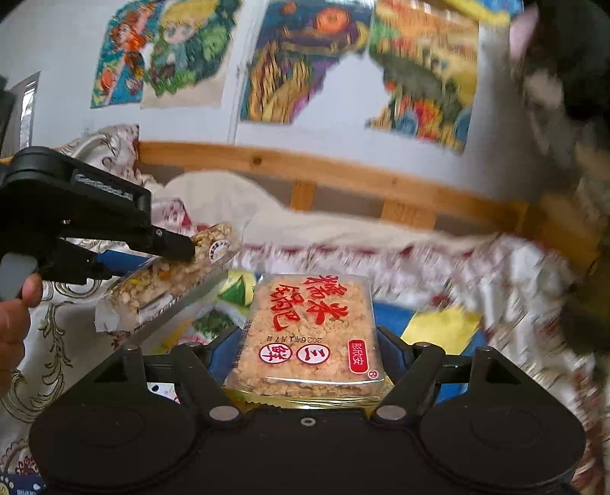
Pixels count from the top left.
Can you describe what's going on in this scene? A black gripper is in front of you, with a clear-wrapped snack block marked with red writing between its jaws. To the left, a hand is holding a black tool near a second wrapped snack. Behind them are patterned fabrics, a wooden rail and a pale wall with colourful pictures on it.
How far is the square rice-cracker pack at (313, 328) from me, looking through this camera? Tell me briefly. 12.7 cm.
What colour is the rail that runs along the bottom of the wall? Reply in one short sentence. It's an orange-brown wood colour.
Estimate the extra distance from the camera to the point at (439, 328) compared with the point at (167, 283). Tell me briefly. That's about 14.8 cm.
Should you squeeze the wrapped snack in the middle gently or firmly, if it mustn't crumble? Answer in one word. Gently
